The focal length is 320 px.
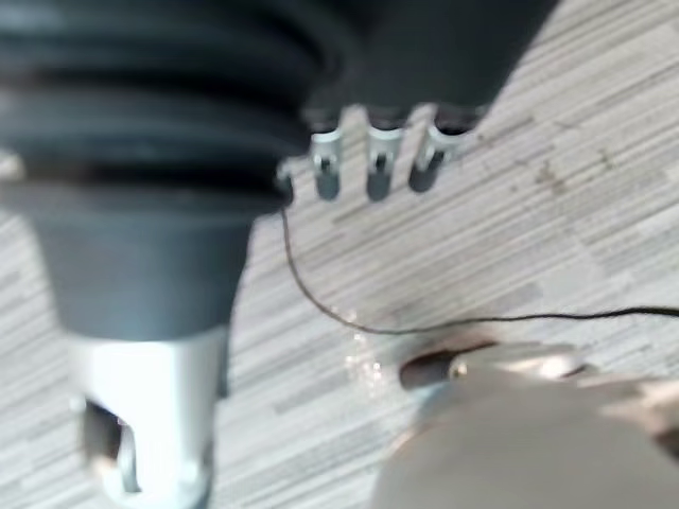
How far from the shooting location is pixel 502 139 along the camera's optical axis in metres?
0.559

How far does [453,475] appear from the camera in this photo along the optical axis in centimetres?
16.2

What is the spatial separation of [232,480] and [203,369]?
66.4 centimetres

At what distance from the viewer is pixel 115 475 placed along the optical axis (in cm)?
10.8

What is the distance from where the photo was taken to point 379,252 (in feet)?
1.920

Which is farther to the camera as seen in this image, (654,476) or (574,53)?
(574,53)

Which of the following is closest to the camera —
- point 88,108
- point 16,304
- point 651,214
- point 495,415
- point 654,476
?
point 88,108

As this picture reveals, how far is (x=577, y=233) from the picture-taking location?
19.73 inches

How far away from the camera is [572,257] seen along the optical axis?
0.498 meters

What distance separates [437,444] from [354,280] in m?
0.403

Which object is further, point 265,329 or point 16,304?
point 16,304

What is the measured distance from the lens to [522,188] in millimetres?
535

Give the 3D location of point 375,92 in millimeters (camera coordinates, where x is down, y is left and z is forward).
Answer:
(-34, -9, 62)

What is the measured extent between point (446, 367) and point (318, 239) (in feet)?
1.050

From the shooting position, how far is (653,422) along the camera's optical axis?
0.463 feet

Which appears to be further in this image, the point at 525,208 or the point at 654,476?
the point at 525,208

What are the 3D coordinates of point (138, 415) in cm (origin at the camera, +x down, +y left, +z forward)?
(3.5, 4.5, 7.4)

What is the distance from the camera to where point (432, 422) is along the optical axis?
0.220 metres

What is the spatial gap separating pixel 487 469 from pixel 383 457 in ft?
1.492

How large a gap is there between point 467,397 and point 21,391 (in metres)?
1.032

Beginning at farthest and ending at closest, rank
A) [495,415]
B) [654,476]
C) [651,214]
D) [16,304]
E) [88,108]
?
[16,304] → [651,214] → [495,415] → [654,476] → [88,108]

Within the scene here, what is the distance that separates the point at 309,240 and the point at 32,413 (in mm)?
787

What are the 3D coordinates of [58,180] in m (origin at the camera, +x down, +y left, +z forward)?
(-0.017, 0.055, 0.064)
